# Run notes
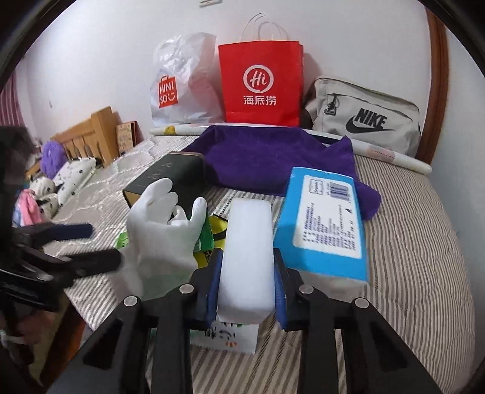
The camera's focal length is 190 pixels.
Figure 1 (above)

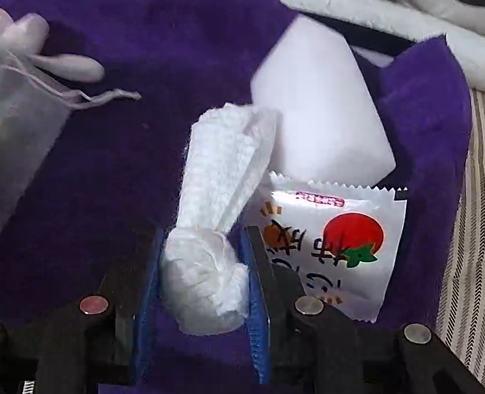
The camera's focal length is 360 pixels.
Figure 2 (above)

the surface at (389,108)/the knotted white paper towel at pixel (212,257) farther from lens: surface at (389,108)
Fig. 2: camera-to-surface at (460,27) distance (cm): 20
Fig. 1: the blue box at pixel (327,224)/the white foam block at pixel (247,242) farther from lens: blue box
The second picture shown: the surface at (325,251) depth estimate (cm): 14
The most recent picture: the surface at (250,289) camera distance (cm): 10
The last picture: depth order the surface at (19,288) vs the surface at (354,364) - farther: surface at (19,288)
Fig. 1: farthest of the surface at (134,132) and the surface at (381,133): surface at (134,132)
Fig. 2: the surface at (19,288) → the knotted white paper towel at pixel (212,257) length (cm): 11
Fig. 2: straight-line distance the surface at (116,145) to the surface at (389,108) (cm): 14
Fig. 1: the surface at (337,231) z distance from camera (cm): 16
